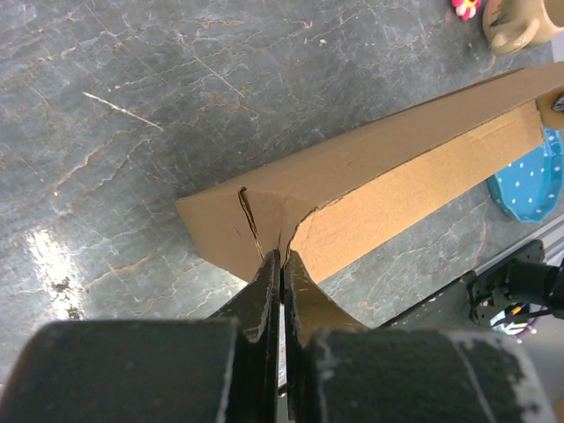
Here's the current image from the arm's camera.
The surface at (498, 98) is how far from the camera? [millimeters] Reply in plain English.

Relative to the camera, the surface at (498, 98) sits at a depth of 223 millimeters.

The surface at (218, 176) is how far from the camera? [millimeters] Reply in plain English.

Relative to the camera, the surface at (218, 176) sits at a depth of 340 millimeters.

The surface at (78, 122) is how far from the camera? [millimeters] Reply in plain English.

Relative to the camera, the surface at (78, 122) sits at a depth of 285 millimeters.

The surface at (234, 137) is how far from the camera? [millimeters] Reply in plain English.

Relative to the camera, the surface at (234, 137) sits at a depth of 347 millimeters.

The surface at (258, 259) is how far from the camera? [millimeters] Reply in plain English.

Relative to the camera, the surface at (258, 259) sits at a depth of 173 millimeters.

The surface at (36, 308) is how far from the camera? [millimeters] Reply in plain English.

Relative to the camera, the surface at (36, 308) sits at a depth of 274 millimeters.

